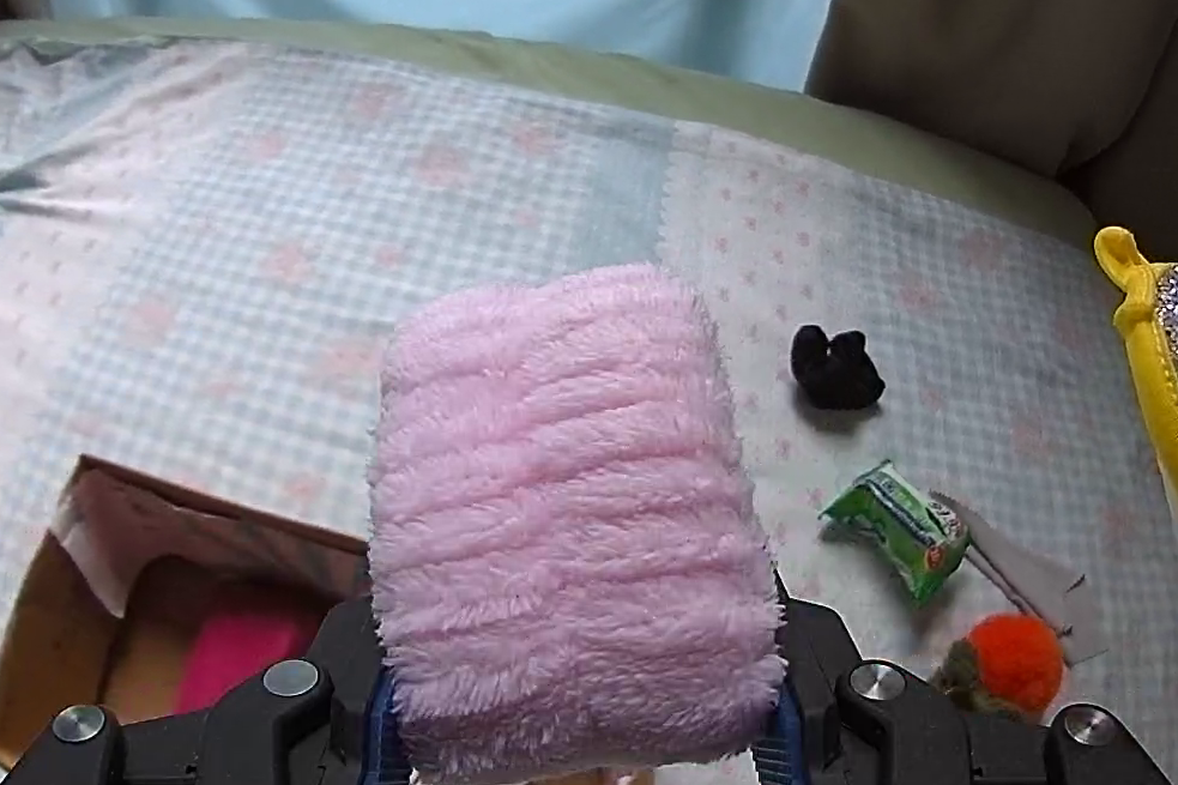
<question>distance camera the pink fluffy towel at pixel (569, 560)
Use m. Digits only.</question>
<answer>0.079</answer>
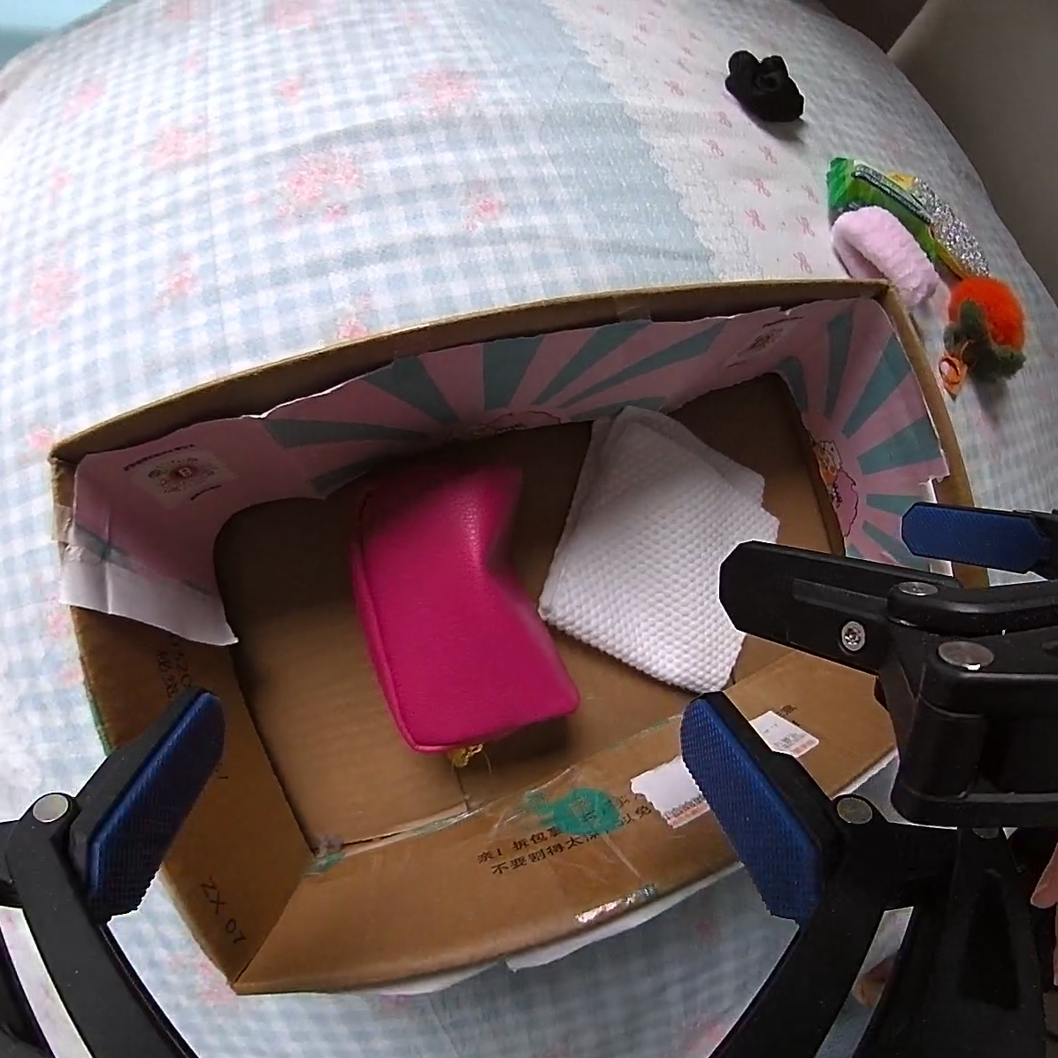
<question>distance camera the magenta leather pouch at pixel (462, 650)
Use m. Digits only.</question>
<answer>0.183</answer>
